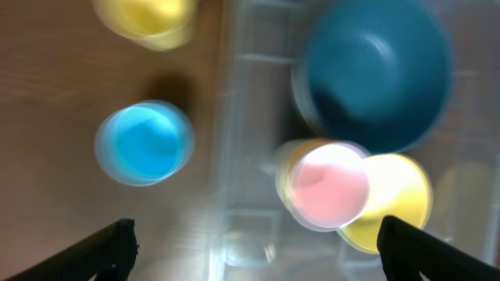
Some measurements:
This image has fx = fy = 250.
The real width of the blue cup at pixel [144, 142] is roughly 78 millimeters.
Physically, the blue cup at pixel [144, 142] is about 126 millimeters in length.
Given the pink cup at pixel [328, 183] and the yellow cup at pixel [144, 16], the farther one from the lens is the yellow cup.
The range from the camera to the blue cup at pixel [144, 142] is 316 millimeters.
